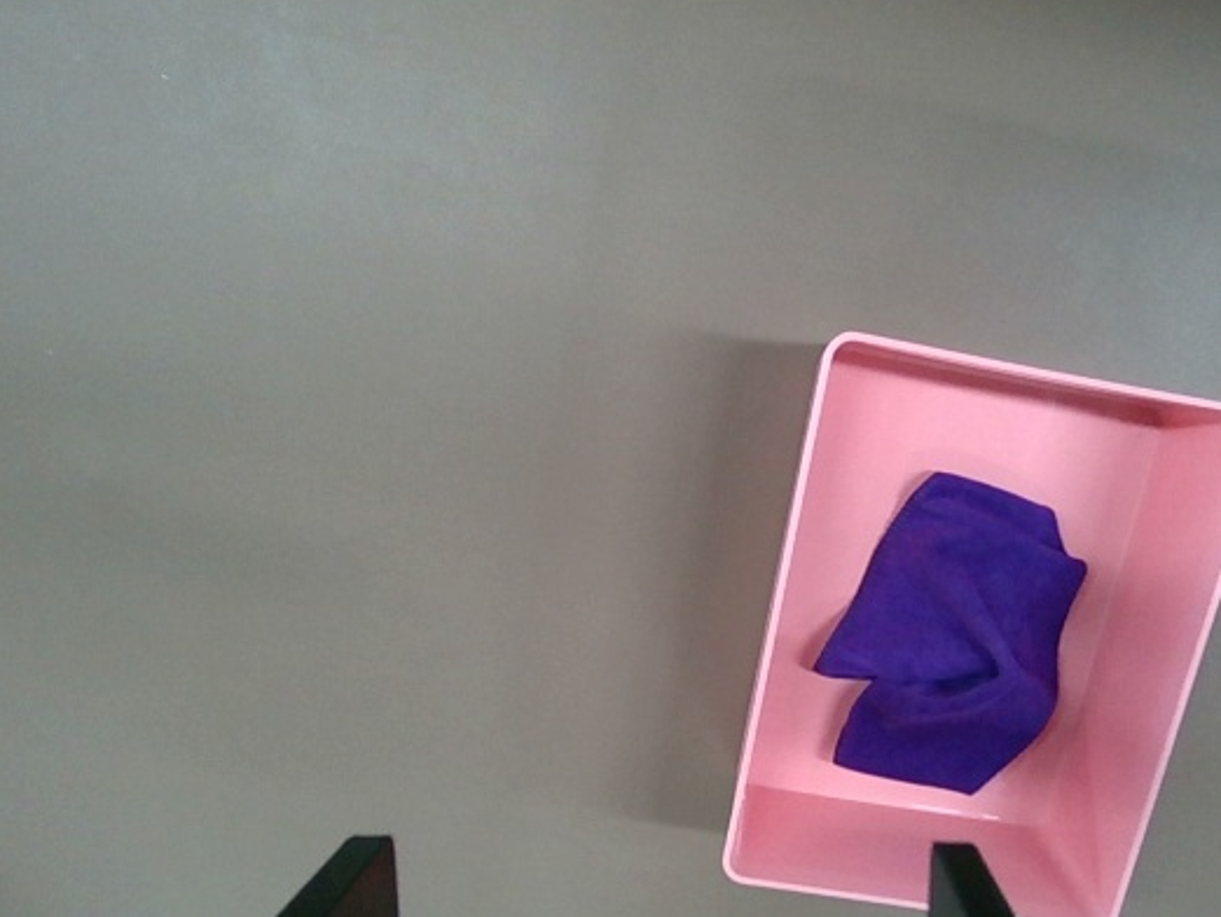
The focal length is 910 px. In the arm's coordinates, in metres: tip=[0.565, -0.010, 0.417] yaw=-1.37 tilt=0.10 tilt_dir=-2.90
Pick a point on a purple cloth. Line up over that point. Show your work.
Purple cloth: pixel (948, 632)
Where the gripper would land: (706, 487)
Gap right in the picture ≈ 0.151 m
Gap up in the picture ≈ -0.090 m
Picture right, in the arm's axes = (cos(yaw), sin(yaw)) = (cos(-1.37), sin(-1.37)) = (0.199, -0.980)
Picture up, in the arm's axes = (-sin(yaw), cos(yaw)) = (0.980, 0.199)
Move = gap right · picture right + gap up · picture up = 0.151 · (0.199, -0.980) + (-0.090) · (0.980, 0.199) = (-0.058, -0.166) m
New position = tip + move = (0.565, -0.010) + (-0.058, -0.166) = (0.507, -0.176) m
Distance to move = √((-0.058)² + (-0.166)²) = 0.176 m
Already lined up (within 0.02 m)? 0.176 ≥ 0.02, so no
